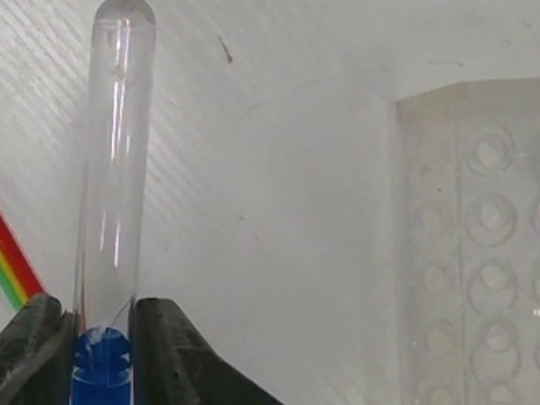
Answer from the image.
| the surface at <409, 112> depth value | 23.3 centimeters |
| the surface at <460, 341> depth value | 23.9 centimeters |
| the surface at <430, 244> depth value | 23.6 centimeters |
